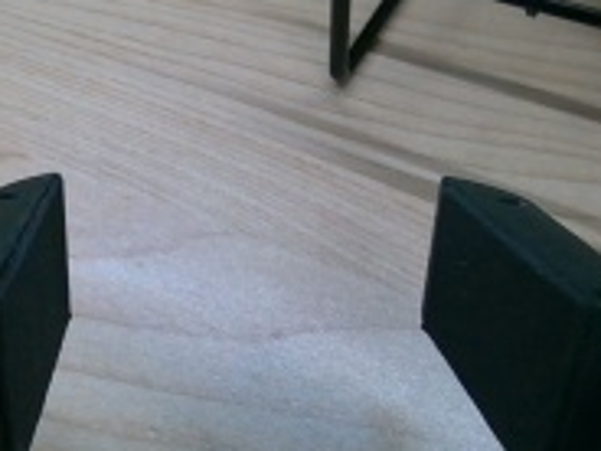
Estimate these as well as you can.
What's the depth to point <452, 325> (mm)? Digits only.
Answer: 98
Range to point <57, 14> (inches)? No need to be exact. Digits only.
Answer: 7
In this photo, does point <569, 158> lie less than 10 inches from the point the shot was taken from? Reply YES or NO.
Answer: YES
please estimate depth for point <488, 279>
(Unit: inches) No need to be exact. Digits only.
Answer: 4
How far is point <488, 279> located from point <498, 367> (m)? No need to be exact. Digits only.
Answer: 0.01
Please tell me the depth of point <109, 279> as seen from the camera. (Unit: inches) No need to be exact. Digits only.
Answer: 6
